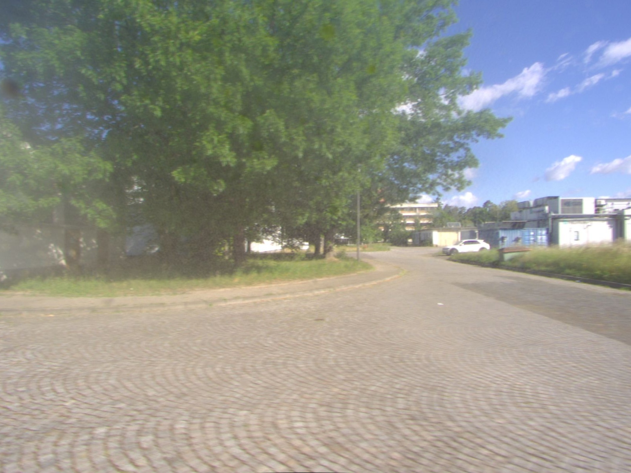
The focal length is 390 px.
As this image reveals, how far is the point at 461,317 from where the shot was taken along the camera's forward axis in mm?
7863

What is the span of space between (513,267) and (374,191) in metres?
8.89

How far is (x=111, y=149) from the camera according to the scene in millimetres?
9272

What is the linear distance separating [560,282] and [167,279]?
14.9 meters

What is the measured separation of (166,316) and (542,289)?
11.2m

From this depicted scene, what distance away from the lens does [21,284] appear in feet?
35.1

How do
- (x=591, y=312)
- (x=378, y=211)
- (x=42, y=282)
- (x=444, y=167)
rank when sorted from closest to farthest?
(x=591, y=312)
(x=42, y=282)
(x=444, y=167)
(x=378, y=211)

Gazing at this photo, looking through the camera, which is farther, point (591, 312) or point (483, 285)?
point (483, 285)

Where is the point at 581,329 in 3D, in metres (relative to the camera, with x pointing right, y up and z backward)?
(4.55, -1.53, -6.76)

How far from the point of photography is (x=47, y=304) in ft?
29.5

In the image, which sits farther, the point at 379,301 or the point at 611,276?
the point at 611,276

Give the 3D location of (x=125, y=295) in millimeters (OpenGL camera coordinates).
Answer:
(-5219, -1545, -10402)

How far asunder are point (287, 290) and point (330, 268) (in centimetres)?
614

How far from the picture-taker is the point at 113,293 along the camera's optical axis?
1037 cm

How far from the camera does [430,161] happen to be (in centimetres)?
2513

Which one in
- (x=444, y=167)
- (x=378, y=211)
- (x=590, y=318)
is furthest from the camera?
(x=378, y=211)

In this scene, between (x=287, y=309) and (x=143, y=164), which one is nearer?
(x=287, y=309)

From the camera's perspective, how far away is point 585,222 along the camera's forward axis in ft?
132

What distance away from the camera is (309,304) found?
388 inches

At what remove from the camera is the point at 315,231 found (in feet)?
91.6

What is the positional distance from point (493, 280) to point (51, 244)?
17122 millimetres

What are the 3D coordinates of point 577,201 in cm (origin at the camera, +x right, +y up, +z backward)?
(2675, 343, -4056)

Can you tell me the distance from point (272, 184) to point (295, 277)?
4.18 m
